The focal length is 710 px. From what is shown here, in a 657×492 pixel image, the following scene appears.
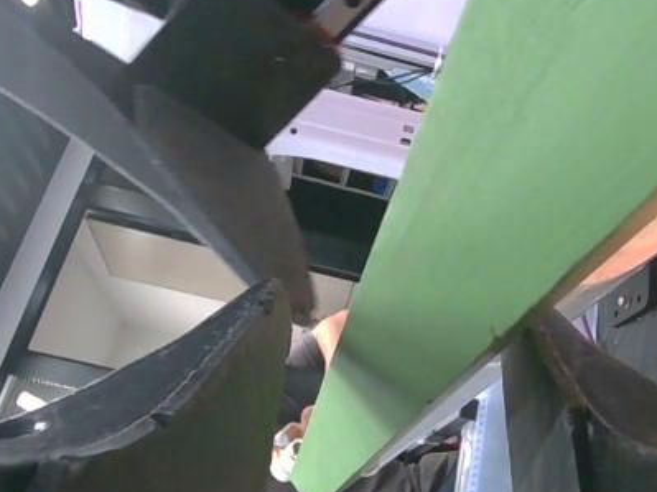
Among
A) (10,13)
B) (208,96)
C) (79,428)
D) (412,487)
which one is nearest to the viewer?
(79,428)

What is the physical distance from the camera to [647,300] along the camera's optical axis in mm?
518

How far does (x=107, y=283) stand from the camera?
451.7cm

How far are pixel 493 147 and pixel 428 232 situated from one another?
2.7cm

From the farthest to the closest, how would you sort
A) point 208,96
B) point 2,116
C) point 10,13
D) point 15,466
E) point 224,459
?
point 2,116 → point 208,96 → point 10,13 → point 224,459 → point 15,466

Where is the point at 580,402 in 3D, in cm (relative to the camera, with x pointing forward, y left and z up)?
(8.0, -2.9, -1.8)

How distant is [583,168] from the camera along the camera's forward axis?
0.255 ft

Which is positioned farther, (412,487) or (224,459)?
(412,487)

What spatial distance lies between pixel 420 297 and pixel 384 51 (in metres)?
0.848

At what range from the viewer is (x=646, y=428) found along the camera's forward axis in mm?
69

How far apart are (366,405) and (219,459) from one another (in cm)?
8.3

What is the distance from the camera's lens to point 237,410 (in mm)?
108

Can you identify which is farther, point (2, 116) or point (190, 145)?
point (2, 116)

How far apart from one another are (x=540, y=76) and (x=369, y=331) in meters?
0.089

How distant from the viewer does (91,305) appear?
4456mm

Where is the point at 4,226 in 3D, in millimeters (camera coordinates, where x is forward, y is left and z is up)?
(4138, 1773, 117)

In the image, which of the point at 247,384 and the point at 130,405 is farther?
the point at 247,384

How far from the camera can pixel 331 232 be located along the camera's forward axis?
4459 millimetres

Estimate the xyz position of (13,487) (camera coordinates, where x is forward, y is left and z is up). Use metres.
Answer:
(0.052, 0.021, -0.017)

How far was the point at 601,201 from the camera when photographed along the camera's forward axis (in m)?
0.077

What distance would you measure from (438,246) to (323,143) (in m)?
0.453

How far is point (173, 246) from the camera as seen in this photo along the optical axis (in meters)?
4.445
